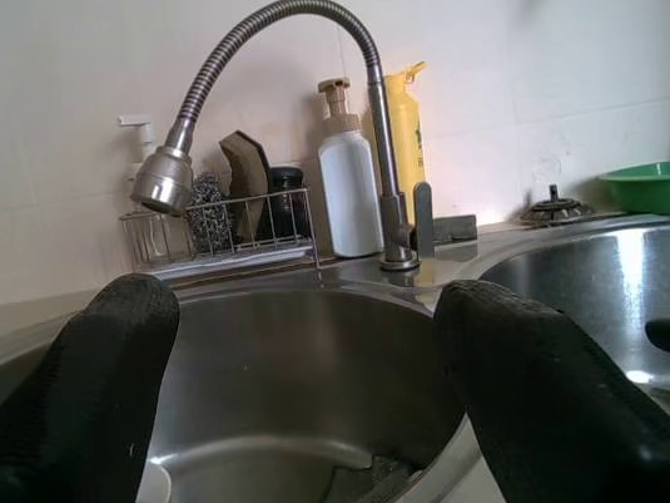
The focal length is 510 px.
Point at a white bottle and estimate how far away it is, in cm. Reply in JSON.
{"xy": [345, 153], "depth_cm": 52.7}
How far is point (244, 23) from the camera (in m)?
0.394
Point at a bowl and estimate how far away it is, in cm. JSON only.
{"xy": [631, 180], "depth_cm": 51.6}
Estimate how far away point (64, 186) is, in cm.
58.6
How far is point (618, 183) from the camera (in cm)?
54.0
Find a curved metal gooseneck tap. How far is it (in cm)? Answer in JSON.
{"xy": [164, 180], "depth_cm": 34.3}
